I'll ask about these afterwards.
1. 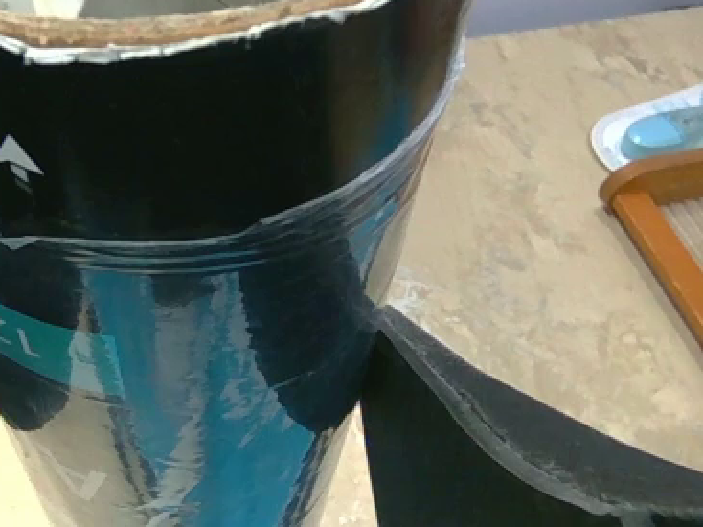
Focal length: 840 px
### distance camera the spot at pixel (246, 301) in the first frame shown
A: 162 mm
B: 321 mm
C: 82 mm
C

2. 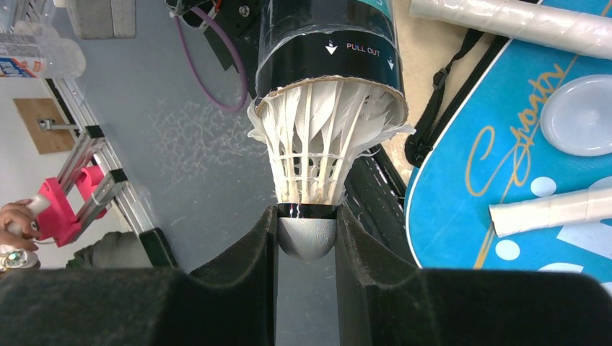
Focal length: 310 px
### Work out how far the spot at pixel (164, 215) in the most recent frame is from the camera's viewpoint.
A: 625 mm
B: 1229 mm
A

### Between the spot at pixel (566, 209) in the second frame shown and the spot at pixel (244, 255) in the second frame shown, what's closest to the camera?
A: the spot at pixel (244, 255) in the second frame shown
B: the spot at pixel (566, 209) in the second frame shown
A

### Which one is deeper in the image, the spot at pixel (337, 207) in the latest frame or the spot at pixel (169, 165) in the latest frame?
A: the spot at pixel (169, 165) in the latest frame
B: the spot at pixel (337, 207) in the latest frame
A

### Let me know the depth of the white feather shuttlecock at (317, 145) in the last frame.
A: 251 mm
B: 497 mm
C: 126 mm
C

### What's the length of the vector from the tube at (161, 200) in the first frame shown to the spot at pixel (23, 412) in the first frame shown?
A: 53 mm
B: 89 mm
A

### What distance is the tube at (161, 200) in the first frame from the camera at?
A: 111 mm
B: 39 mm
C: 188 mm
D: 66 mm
D

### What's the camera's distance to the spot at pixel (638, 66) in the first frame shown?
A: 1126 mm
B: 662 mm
B

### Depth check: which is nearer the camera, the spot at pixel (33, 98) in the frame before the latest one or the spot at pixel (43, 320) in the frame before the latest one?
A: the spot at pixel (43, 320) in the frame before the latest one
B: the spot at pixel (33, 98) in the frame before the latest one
B

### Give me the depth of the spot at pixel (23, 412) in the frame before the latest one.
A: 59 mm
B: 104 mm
B

